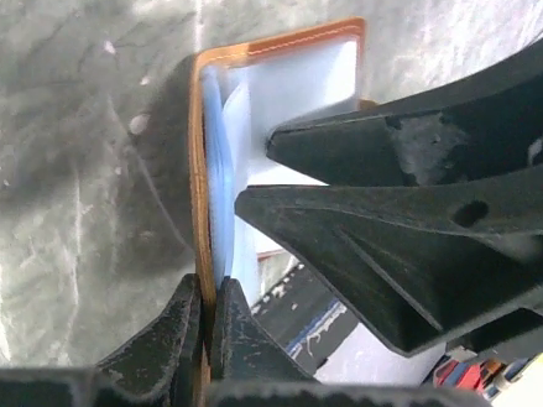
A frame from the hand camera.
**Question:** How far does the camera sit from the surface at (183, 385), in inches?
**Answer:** Around 2.7in

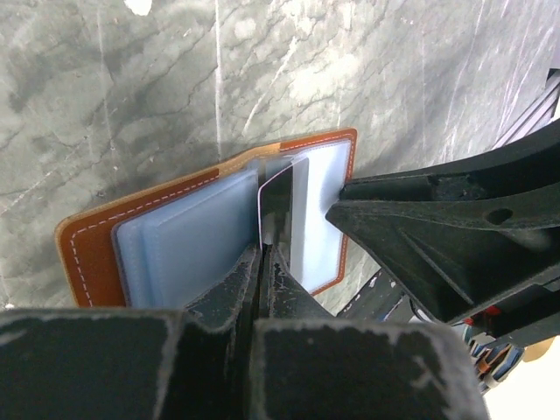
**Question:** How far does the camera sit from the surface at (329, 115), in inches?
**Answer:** Around 7.0in

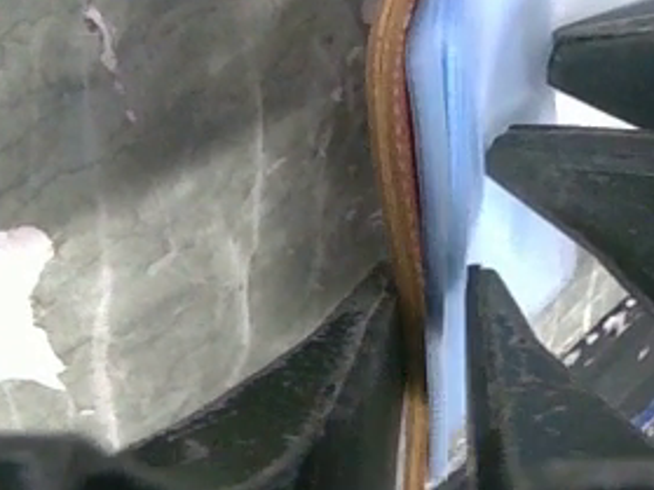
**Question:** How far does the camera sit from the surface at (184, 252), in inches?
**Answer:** Around 6.8in

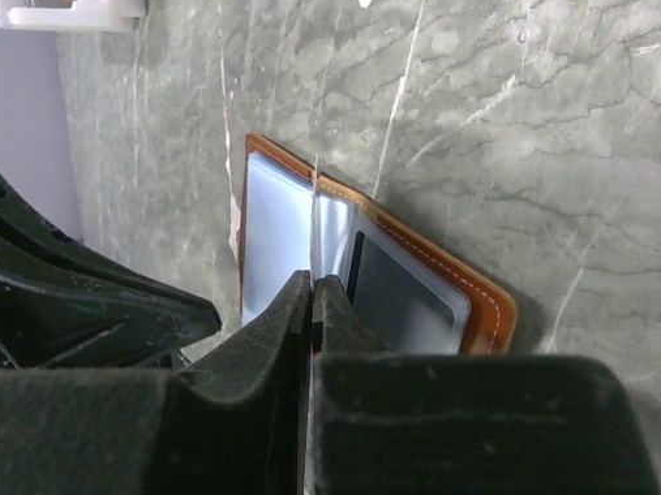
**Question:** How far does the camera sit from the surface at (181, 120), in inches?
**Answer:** Around 12.7in

